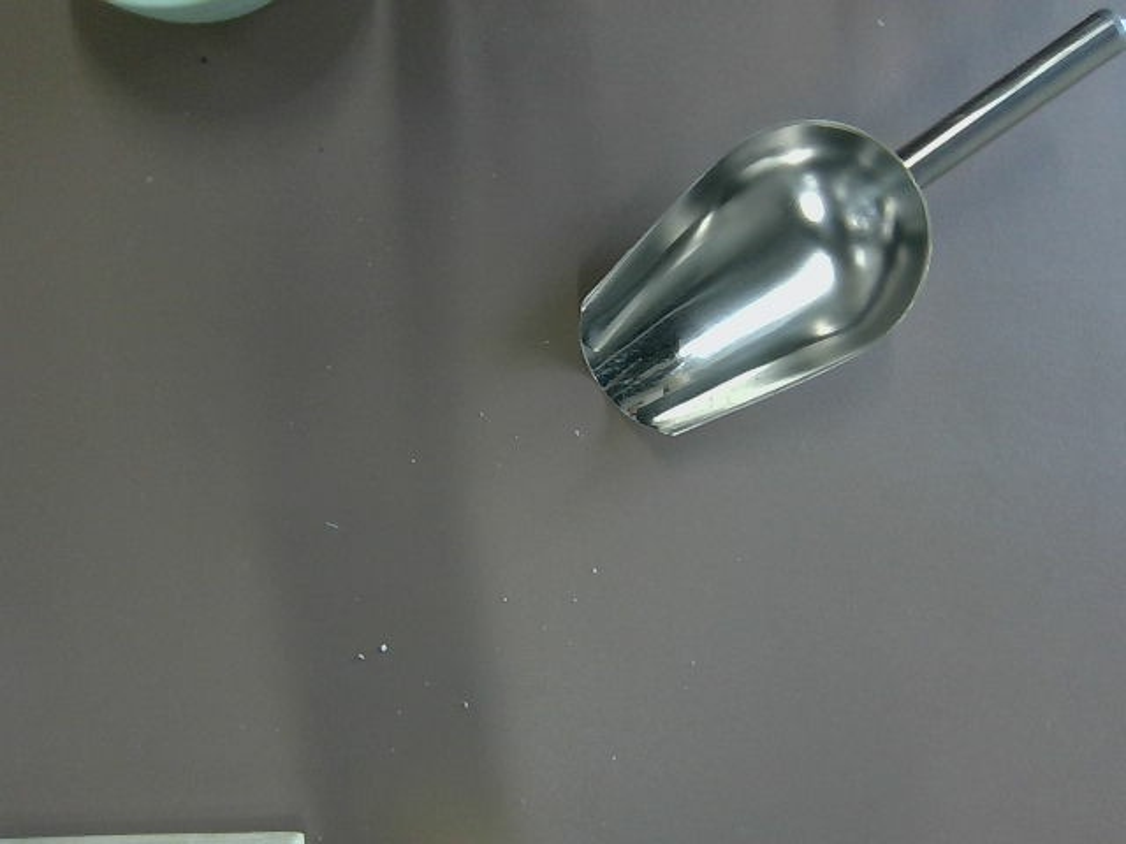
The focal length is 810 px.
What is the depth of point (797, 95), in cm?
35.8
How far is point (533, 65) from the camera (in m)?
0.359
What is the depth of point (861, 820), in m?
0.369
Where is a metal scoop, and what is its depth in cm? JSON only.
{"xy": [792, 255], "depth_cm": 33.5}
